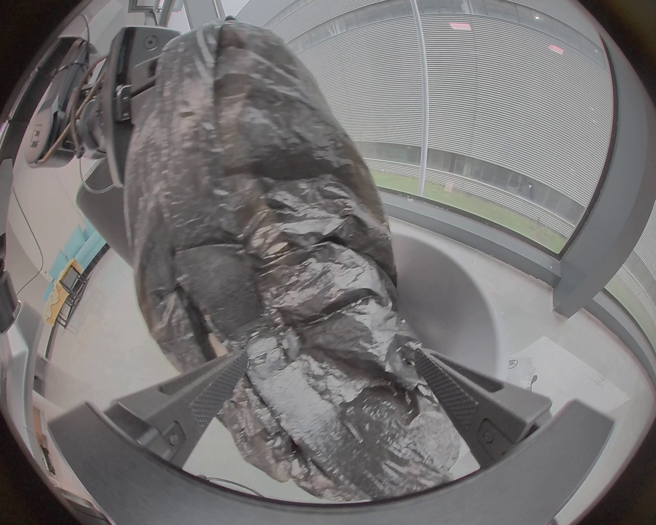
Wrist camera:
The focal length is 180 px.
[request] What's the length of the vector from the surface at (444,204) to the surface at (461,122) (inches)?
[reply] Roughly 9.5 inches in a straight line.
[request] Quick one: depth of the surface at (444,204) (inches)?
[reply] It's roughly 18.4 inches from the lens.
[request] depth of the surface at (461,122)
Report lengths in inches.
[reply] The depth is 11.4 inches.
